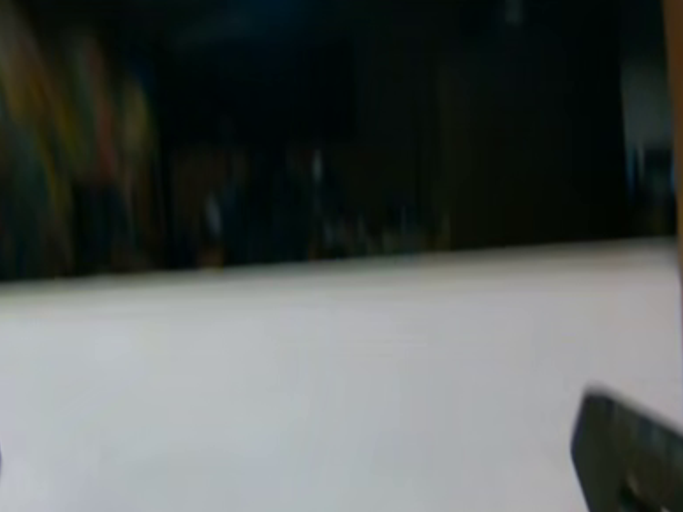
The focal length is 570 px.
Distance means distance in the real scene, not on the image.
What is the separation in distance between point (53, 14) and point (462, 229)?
22.52 inches

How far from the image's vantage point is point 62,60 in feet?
2.16

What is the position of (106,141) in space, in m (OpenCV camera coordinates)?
(-0.293, -0.143, 0.679)

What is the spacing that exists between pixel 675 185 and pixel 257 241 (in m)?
0.53

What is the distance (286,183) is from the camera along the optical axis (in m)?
0.71

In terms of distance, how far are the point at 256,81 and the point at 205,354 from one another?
0.34 metres

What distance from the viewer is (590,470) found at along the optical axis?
0.320ft

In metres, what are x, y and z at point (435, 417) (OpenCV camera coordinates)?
(0.119, 0.208, 0.762)

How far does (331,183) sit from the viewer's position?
72.1cm

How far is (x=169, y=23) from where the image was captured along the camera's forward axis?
671 mm

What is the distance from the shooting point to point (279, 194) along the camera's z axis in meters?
0.71

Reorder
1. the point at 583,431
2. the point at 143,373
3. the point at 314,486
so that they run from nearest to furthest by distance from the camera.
the point at 583,431 < the point at 143,373 < the point at 314,486

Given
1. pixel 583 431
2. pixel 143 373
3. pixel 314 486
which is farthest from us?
pixel 314 486

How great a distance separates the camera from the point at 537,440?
2.591ft

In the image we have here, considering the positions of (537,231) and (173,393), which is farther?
(537,231)

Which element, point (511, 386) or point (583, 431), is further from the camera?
point (511, 386)

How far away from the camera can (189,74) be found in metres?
0.68

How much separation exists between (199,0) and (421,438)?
2.033 ft

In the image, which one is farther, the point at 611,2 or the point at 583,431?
the point at 611,2

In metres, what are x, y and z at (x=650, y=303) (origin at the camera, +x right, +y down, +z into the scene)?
(0.395, 0.061, 0.787)

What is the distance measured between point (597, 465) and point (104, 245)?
69.0 cm

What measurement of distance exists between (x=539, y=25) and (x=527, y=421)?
1.654 feet

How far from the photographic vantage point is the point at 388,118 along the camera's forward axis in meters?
0.72
